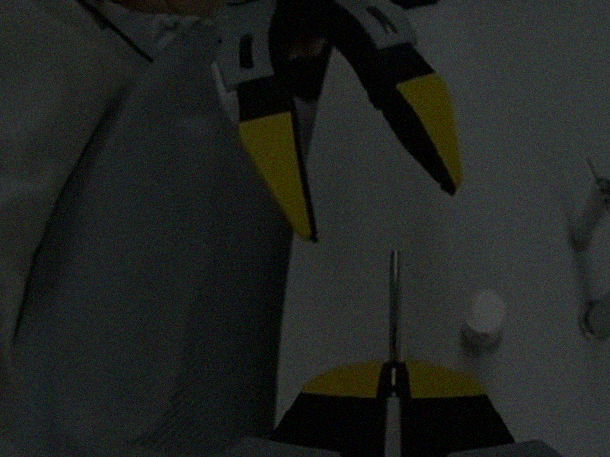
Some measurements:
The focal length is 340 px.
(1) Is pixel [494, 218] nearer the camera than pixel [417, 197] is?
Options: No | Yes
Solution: Yes
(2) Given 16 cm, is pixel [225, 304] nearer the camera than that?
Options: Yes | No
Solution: No
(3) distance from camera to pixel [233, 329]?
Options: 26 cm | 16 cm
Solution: 26 cm
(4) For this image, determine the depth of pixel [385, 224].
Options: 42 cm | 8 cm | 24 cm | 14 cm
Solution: 24 cm
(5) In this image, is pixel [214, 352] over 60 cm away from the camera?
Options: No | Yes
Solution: No
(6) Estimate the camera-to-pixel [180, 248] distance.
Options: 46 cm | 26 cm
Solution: 26 cm
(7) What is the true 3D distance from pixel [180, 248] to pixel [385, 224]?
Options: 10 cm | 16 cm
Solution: 16 cm
